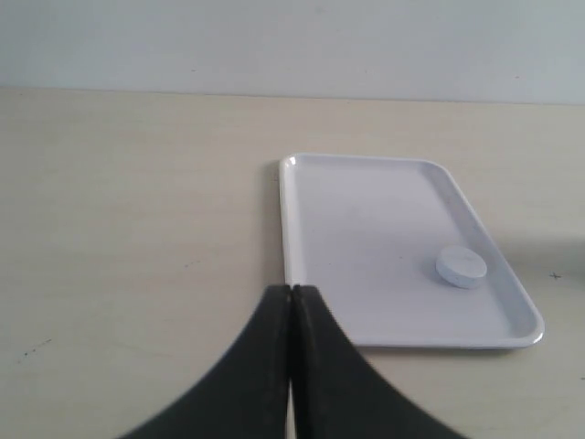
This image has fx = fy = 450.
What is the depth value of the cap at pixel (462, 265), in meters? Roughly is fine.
The cap at pixel (462, 265) sits about 0.37 m away.

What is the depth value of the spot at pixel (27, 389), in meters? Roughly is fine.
The spot at pixel (27, 389) sits about 0.27 m away.

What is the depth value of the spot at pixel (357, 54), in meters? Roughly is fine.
The spot at pixel (357, 54) sits about 0.63 m away.

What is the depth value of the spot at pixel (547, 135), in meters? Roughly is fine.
The spot at pixel (547, 135) sits about 0.63 m away.

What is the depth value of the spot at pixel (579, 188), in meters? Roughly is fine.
The spot at pixel (579, 188) sits about 0.52 m away.

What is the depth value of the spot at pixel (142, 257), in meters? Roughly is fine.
The spot at pixel (142, 257) sits about 0.36 m away.

